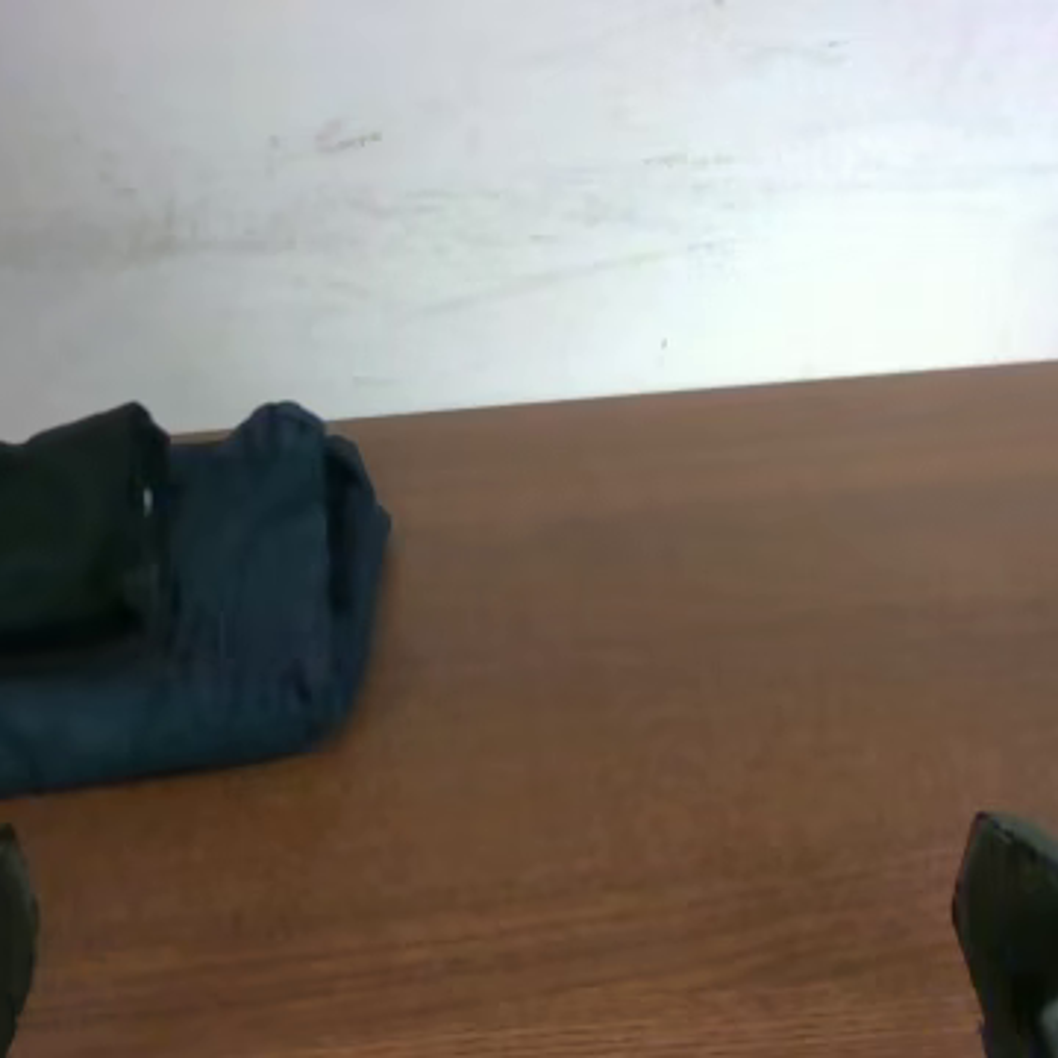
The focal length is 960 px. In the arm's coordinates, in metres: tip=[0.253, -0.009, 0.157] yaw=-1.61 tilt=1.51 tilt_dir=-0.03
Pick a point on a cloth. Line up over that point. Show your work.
Cloth: pixel (1, 559)
Where the gripper would land: below the image
Error right in the image ≈ -0.201 m
Error up in the image ≈ 0.247 m
Image right, in the arm's axes = (cos(yaw), sin(yaw)) = (cos(-1.61), sin(-1.61)) = (-0.039, -0.999)
Image up, in the arm's axes = (-sin(yaw), cos(yaw)) = (0.999, -0.039)
Move = error right · image right + error up · image up = -0.201 · (-0.039, -0.999) + 0.247 · (0.999, -0.039) = (0.255, 0.191) m
Target = tip + move = (0.253, -0.009) + (0.255, 0.191) = (0.508, 0.182) m
Length of the move = √(0.255² + 0.191²) = 0.319 m
Lined up already (within 0.02 m)? 0.319 ≥ 0.02, so no
